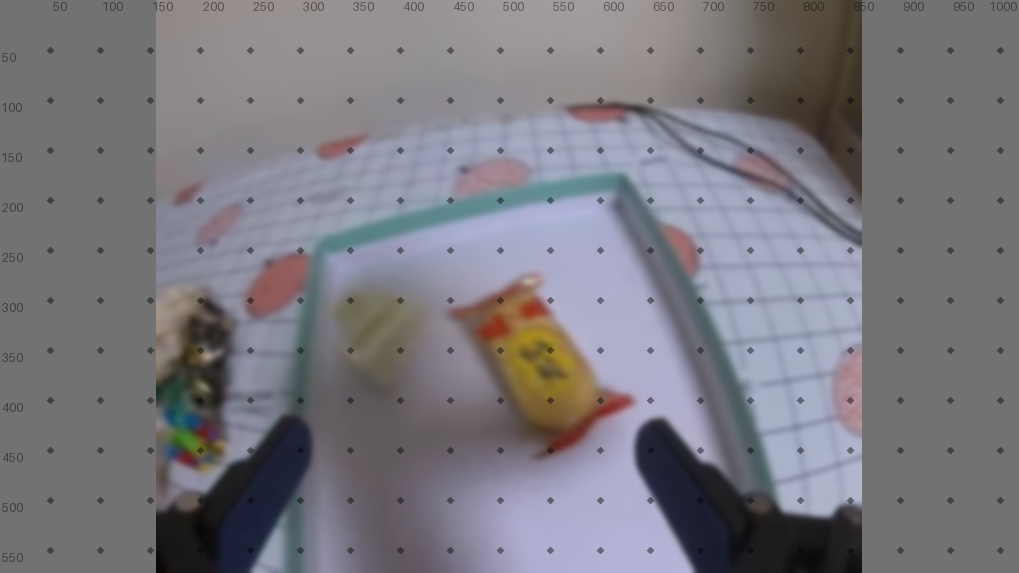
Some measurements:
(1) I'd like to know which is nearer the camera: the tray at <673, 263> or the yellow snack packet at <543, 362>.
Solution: yellow snack packet
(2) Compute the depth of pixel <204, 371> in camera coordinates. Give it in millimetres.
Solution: 201
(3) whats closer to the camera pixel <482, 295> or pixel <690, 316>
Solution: pixel <690, 316>
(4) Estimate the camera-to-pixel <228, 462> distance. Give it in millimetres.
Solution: 191
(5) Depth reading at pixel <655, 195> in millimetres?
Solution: 291
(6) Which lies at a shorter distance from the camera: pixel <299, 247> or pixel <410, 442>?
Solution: pixel <410, 442>
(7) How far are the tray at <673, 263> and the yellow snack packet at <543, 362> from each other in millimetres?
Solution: 101
